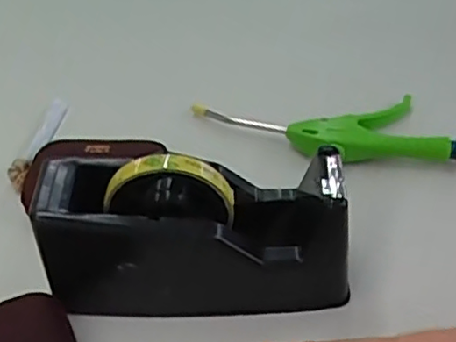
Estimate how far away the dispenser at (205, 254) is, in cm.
41.6
